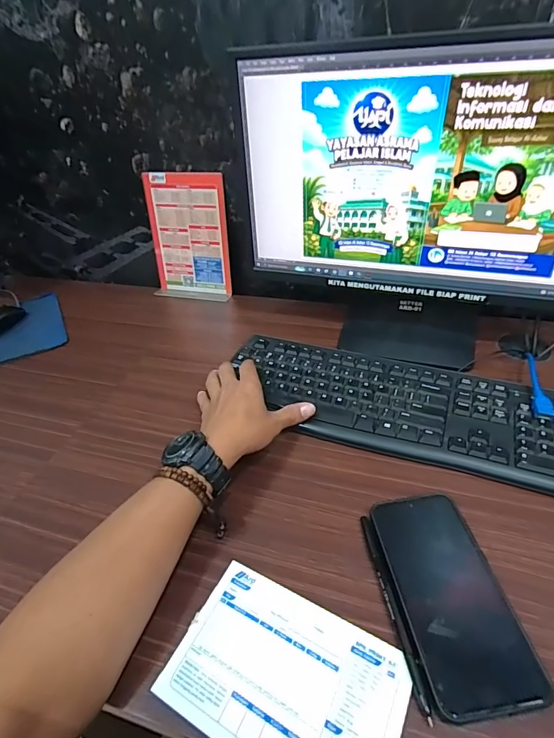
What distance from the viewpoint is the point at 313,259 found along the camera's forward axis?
0.594 m

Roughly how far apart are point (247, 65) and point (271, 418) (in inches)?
16.51

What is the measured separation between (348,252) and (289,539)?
38.6 cm

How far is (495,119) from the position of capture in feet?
1.426

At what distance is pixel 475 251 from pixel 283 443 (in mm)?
343

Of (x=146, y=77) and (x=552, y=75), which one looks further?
(x=146, y=77)

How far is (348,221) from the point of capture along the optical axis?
0.549 m

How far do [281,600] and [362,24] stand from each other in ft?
2.142

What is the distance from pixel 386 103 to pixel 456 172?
113 millimetres

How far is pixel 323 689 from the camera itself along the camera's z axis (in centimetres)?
29.1

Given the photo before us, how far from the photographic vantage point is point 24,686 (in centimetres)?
24.7

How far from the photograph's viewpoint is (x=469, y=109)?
1.433 feet

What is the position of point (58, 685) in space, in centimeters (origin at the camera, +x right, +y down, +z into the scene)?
(-13.8, 20.0, 25.9)

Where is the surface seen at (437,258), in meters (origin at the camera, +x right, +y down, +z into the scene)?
(0.212, -0.146, 0.538)

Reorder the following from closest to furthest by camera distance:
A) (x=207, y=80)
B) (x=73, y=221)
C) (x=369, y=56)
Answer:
1. (x=369, y=56)
2. (x=207, y=80)
3. (x=73, y=221)

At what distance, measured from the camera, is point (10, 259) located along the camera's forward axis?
903mm

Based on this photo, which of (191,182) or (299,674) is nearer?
(299,674)

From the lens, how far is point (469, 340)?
0.590 m

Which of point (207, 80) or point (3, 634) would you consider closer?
point (3, 634)

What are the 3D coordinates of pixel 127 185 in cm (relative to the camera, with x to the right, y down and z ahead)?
(-27.0, -33.1, 72.9)

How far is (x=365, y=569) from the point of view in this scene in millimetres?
356

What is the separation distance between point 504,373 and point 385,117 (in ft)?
1.155

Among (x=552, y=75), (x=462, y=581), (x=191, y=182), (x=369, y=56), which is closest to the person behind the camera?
(x=462, y=581)
